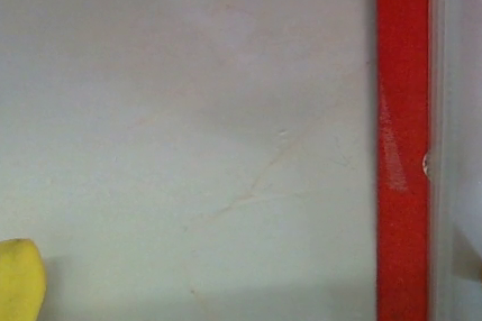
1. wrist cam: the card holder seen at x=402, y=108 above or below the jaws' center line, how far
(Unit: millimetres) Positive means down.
-25
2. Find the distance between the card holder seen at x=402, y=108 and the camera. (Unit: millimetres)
103
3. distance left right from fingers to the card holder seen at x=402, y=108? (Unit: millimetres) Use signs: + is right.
+33
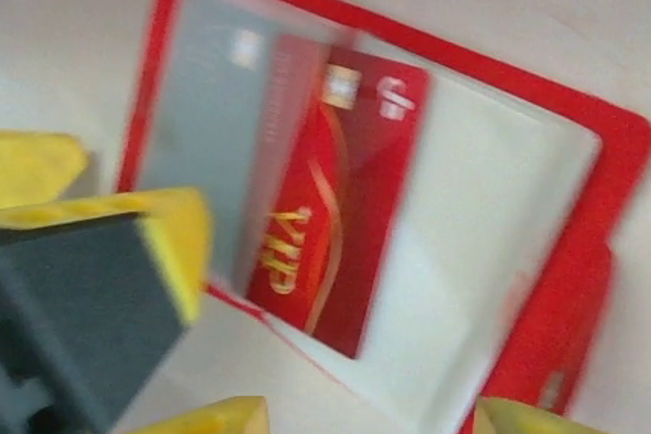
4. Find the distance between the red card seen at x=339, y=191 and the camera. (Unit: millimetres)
175
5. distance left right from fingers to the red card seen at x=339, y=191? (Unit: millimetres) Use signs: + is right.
-10
